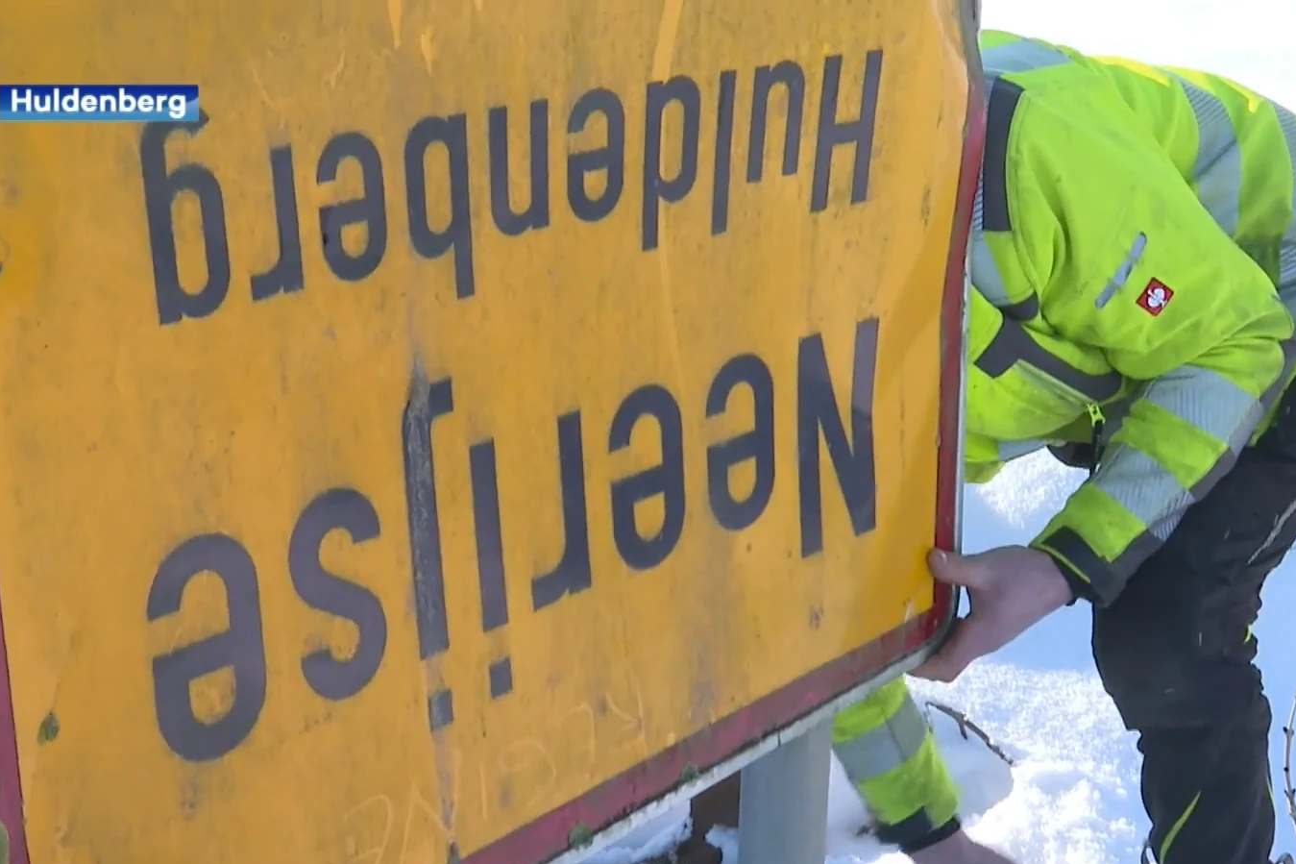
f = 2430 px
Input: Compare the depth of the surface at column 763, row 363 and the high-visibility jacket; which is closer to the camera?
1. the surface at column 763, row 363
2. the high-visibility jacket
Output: 1. the surface at column 763, row 363
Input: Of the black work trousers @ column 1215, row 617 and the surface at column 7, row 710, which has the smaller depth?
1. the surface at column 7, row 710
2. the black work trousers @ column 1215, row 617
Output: 1. the surface at column 7, row 710
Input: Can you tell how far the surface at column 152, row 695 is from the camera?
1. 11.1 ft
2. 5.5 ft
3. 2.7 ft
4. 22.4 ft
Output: 2. 5.5 ft
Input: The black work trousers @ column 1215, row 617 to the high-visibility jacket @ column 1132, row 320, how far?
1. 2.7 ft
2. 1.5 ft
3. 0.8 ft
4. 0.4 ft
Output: 2. 1.5 ft
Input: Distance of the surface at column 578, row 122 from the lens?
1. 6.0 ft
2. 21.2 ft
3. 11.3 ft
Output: 1. 6.0 ft
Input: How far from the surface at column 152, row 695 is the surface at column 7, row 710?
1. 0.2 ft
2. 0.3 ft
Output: 2. 0.3 ft
